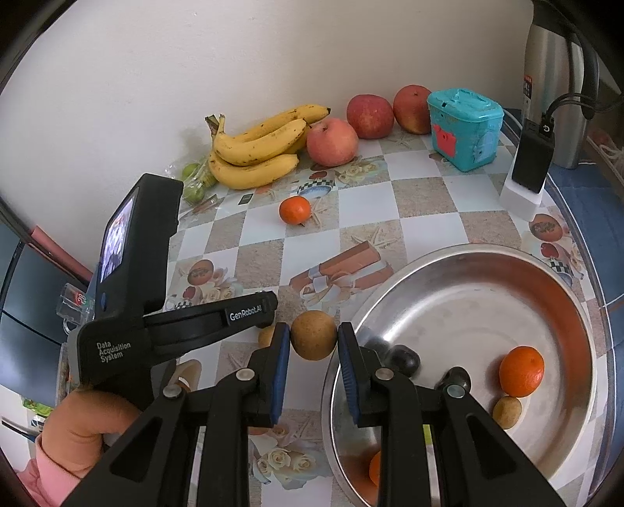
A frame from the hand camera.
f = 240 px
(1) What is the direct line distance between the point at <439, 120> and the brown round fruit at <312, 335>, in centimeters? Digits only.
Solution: 27.5
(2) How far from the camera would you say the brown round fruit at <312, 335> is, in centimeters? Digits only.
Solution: 11.4
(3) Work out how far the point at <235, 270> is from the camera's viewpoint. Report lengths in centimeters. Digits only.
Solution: 28.9
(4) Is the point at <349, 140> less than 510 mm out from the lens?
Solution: Yes.
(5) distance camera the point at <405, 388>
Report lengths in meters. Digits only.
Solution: 0.065
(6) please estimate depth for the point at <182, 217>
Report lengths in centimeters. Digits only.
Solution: 41.3
